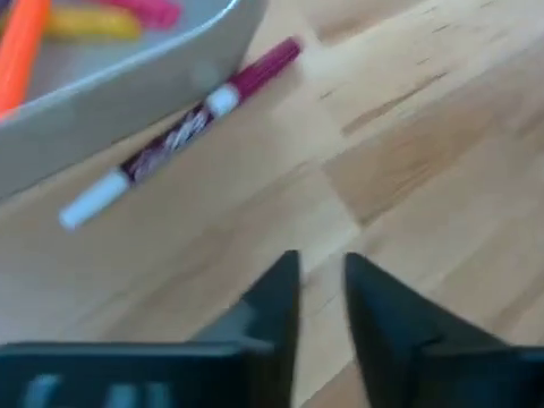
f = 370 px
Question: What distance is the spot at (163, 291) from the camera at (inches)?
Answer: It's roughly 6.1 inches from the lens.

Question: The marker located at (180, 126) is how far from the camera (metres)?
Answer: Roughly 0.164 metres.

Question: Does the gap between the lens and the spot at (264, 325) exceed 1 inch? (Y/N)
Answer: Y

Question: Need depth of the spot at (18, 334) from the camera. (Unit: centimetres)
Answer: 14.3 centimetres from the camera.

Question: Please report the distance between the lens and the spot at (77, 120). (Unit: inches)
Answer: Roughly 5.1 inches from the viewpoint.

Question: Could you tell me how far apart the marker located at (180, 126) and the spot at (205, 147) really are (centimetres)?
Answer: Around 1.5 centimetres.

